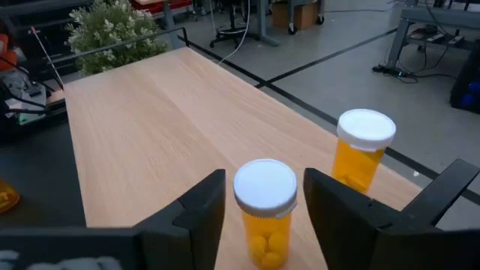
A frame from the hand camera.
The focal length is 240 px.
If you removed whichever of the white cap at (x=265, y=179) or the tiny translucent orange pill bottle at (x=365, y=127) is further left in the image, which would remain?
the tiny translucent orange pill bottle
Which way would you flick the white cap at (x=265, y=179), left or right from the camera's view, to shrink its gap to the tiny translucent orange pill bottle at (x=365, y=127)?
right
